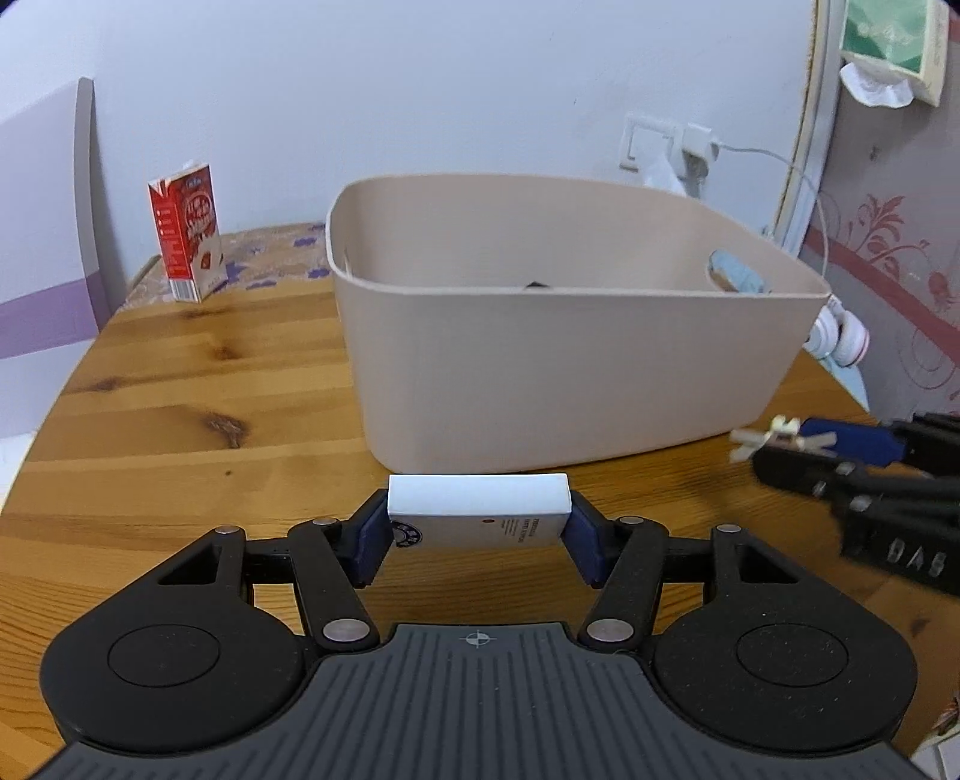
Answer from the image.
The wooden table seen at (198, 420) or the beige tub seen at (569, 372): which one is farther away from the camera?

the wooden table

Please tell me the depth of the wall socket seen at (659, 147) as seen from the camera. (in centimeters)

58.0cm

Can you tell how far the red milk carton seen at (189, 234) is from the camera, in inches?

13.2in

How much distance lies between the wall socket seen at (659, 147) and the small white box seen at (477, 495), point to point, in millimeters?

670mm

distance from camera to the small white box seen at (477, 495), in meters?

0.136m

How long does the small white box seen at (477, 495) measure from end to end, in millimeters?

56mm

